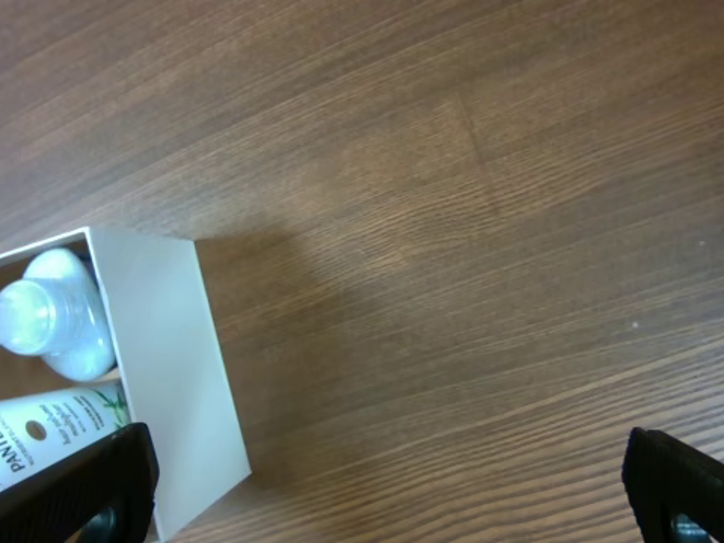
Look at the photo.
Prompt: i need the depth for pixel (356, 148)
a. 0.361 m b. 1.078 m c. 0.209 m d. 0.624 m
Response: a.

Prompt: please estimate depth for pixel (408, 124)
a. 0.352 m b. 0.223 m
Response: a.

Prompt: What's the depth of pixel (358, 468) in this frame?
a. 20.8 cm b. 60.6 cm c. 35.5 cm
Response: c.

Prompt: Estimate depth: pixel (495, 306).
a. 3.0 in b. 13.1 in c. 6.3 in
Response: b.

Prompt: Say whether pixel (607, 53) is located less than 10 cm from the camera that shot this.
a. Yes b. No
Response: b.

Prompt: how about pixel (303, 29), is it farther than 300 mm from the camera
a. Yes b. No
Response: a.

